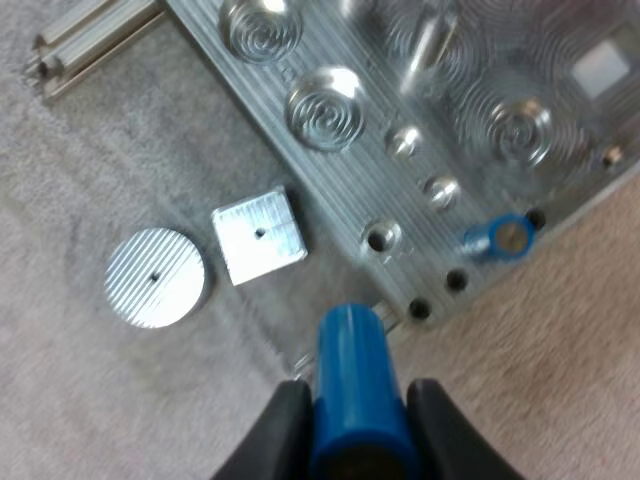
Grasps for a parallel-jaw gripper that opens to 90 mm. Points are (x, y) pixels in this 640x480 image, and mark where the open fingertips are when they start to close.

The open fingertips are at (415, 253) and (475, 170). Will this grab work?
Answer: No

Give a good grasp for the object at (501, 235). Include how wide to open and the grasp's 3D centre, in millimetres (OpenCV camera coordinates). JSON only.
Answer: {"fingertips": [[480, 197], [500, 286]], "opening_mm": 41, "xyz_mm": [73, -3, 273]}

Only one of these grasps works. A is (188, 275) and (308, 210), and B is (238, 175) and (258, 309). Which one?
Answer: B

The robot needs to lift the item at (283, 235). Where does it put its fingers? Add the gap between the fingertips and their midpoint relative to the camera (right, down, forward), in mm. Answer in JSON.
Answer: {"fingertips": [[231, 190], [293, 281]], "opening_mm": 62, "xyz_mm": [-36, -7, 338]}

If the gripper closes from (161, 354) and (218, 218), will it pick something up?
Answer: No

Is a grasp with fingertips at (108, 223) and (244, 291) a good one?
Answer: No

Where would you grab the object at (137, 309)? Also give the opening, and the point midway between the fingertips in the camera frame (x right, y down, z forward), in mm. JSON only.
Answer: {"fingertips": [[165, 343], [167, 211]], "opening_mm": 73, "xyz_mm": [-89, 15, 336]}

